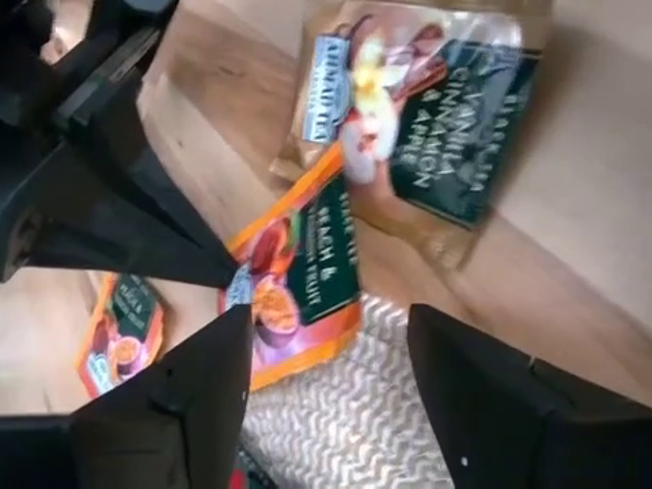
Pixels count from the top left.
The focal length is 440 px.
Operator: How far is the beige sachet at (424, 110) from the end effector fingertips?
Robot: 6.3 centimeters.
